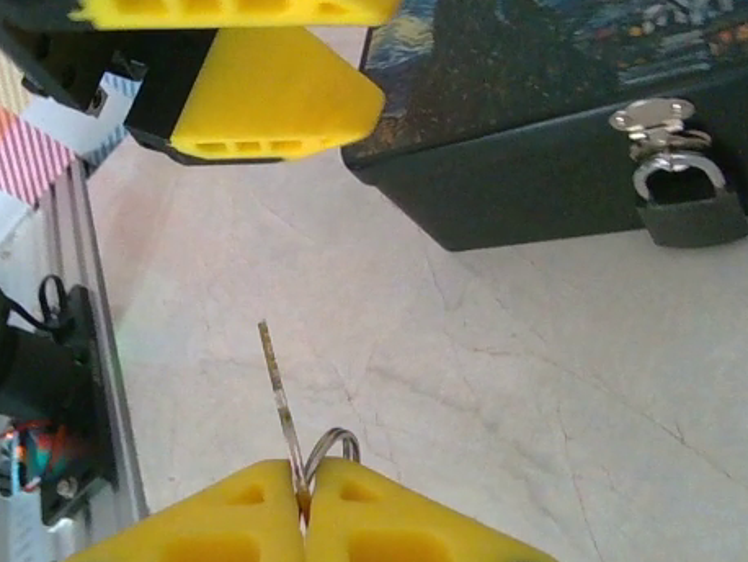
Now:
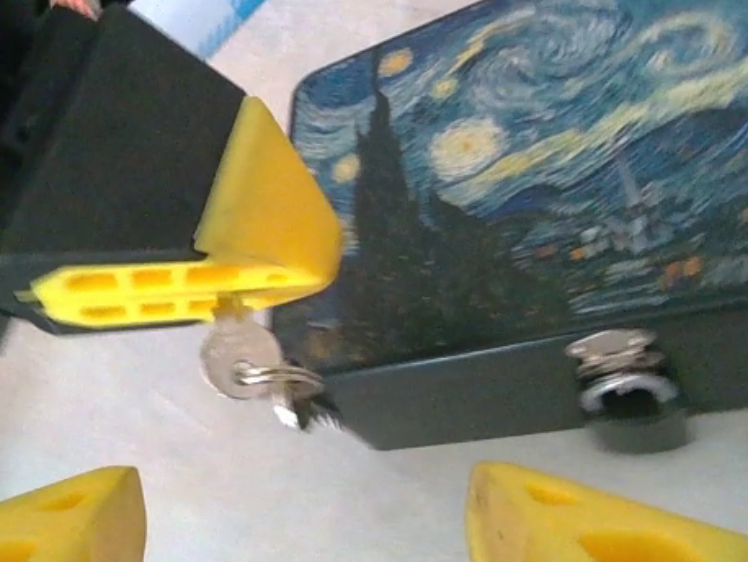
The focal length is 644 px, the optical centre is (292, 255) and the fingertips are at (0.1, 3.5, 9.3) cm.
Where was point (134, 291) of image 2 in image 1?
[185, 17]
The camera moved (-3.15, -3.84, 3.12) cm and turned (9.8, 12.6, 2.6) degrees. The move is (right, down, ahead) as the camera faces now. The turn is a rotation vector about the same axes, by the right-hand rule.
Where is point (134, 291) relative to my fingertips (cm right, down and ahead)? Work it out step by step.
Match in image 1: (185, 17)
Lens distortion: small
Corrected for the turn = (185, 17) rotated by (-9.8, -12.6, -2.6) degrees = (31, 134)
Shift in y = 134 − 291 = -157 px
Pixels from centre = 134 − 255 = -121 px
Depth = (focal length × move down − pixels from centre × move ahead) / shift = (644 × (-3.84) − (-121) × 3.12) / (-157) = (-2472.96 − (-377.52)) / (-157) = -2095.44 / (-157) = 13.3 cm
Right of the camera = (x − centre x) × depth / focal length = (134 − 292) × 13.3 / 644 = -3.3 cm
Down from the camera = (y − centre y) × depth / focal length = (291 − 255) × 13.3 / 644 = 0.7 cm
Offset = (right, down, depth) − fingertips = (-3.3, 0.7, 13.3) − (0.1, 3.5, 9.3) = (-3.4, -2.8, 4.0) cm
Between the fingers? no
